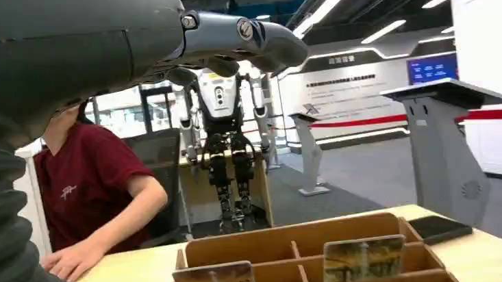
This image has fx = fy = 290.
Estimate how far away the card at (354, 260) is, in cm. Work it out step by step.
True size ~ 5.3 cm
Opposite edges: (324, 264), (401, 255)
Apparent size = sqrt((401 - 324)**2 + (264 - 255)**2) = 78 px
Depth = focal length * true size / apparent size = 290 * 5.3 / 78 = 19.7 cm
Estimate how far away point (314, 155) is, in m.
2.896
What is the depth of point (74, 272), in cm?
55.3
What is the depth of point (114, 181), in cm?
76.6
